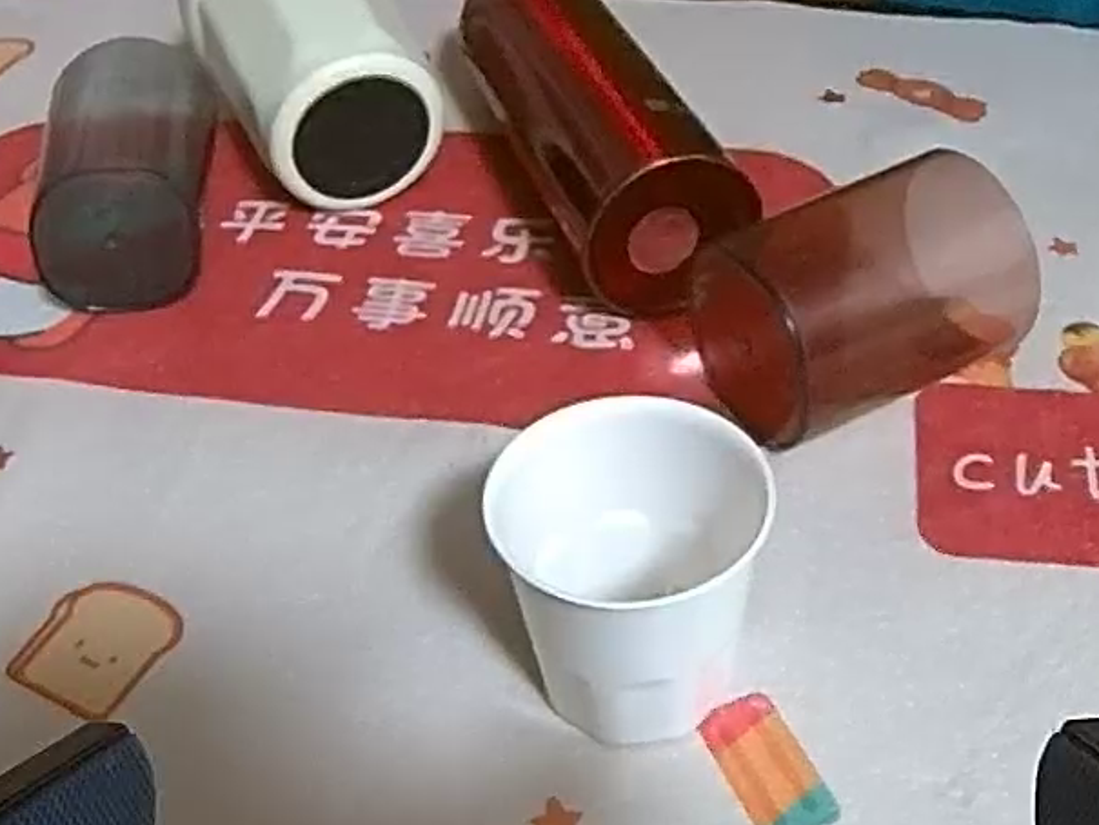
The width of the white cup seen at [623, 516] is 6 centimetres.
